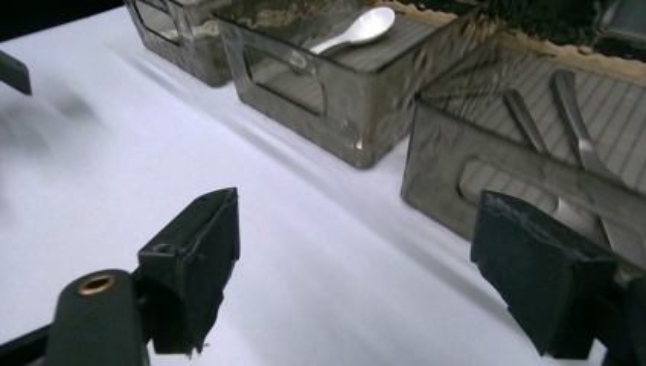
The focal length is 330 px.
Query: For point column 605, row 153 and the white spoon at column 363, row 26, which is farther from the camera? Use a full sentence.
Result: In this photo, of point column 605, row 153 and the white spoon at column 363, row 26, the more distant one is the white spoon at column 363, row 26.
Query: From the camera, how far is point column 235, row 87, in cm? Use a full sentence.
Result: The distance between the lens and point column 235, row 87 is 32.0 centimeters.
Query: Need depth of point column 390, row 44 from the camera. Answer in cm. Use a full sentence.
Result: Point column 390, row 44 has a depth from the camera of 35.9 centimeters.
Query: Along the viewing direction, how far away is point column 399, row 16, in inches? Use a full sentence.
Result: From the viewpoint of this photo, point column 399, row 16 is 16.1 inches away.
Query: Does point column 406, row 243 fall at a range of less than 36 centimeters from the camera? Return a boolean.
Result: true
